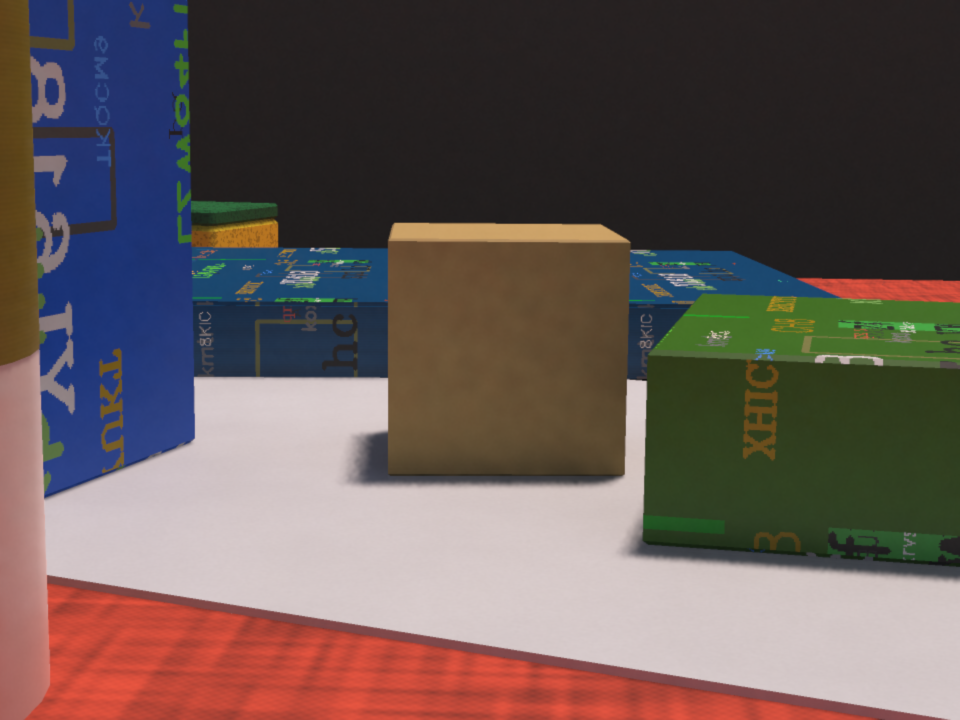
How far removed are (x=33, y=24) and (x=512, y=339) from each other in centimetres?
9.9

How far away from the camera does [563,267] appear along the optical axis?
28.2 cm

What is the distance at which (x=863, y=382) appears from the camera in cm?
23.0

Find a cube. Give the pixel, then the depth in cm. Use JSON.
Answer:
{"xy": [507, 349], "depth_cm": 28.3}

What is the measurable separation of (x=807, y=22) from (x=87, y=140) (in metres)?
0.67

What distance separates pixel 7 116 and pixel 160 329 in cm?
13.8

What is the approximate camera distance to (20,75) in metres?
0.17

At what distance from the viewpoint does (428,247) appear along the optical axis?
280mm

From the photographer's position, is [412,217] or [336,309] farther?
[412,217]

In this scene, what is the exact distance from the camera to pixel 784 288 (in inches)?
17.20

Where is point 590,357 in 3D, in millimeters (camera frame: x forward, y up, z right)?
(284, 0, 20)

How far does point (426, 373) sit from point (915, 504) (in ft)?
0.31

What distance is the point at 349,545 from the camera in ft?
0.79

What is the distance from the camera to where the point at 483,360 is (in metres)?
0.28

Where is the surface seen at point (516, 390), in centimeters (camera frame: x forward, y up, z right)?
(28.5, -0.6, 0.7)

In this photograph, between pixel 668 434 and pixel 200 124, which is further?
pixel 200 124

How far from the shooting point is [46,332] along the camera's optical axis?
264 mm
